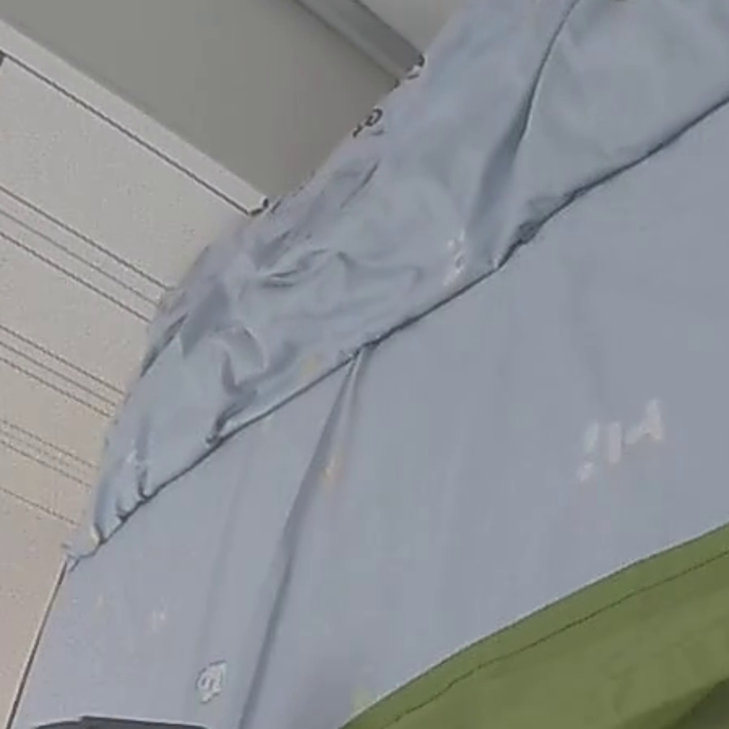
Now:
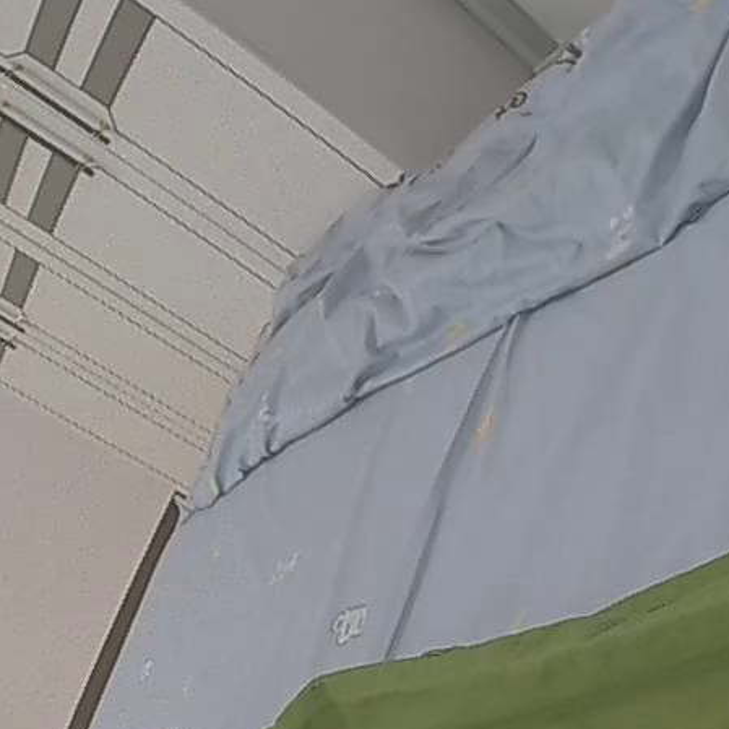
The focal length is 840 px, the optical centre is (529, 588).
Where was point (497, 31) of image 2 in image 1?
[364, 48]
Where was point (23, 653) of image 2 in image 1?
out of view
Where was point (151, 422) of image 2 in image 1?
[41, 466]
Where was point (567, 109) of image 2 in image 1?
[407, 128]
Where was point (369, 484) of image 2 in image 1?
[230, 531]
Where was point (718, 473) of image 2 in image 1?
[544, 515]
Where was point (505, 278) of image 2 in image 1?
[350, 310]
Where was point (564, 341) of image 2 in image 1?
[406, 375]
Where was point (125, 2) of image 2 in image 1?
out of view
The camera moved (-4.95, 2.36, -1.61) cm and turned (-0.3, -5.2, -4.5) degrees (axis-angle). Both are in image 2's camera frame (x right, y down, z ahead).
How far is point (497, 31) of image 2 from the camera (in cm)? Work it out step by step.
Match in image 1: (364, 48)
Lens distortion: too large to triangulate
Estimated depth ≈ 149.5 cm
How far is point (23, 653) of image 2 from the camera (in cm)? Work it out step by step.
Match in image 1: out of view, so can't triangulate
Estimated depth ≈ 305.2 cm
